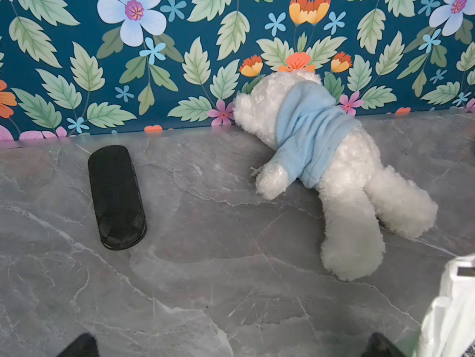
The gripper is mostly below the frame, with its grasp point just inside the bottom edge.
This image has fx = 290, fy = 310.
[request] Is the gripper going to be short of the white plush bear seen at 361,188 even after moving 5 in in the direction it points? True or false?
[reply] True.
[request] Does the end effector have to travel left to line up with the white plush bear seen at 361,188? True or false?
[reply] False.
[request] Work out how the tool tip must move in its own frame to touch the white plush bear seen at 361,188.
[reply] Right by 6.4 in; down by 3.5 in; forward by 10.6 in.
